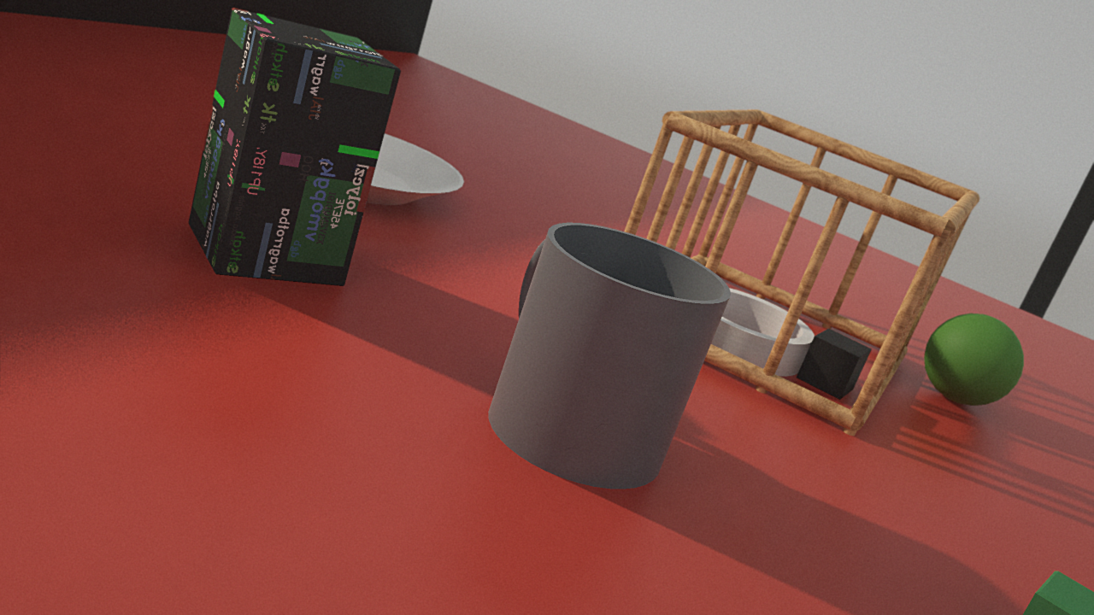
### Actual length of the box located at (290, 150), please. I need it in mm. Use a full sentence.
The span of the box located at (290, 150) along its longest direction is 141 mm.

### Estimate the box located at (290, 150)'s real width, not how big it looks in the image. I need it in mm. Use a full sentence.
From the image, the width of the box located at (290, 150) is estimated at 97 mm.

### 200 mm of clearance, enough for the mug? True or false?
true

### distance camera the mug
I need it in mm. Answer in a sentence.
The distance from the camera to the mug comes out to 437 mm.

### Could you figure out which of the box located at (290, 150) and the cube located at (833, 363) is farther away? Use a full sentence.
Of the box located at (290, 150) and the cube located at (833, 363), the more distant from the viewpoint is the cube.

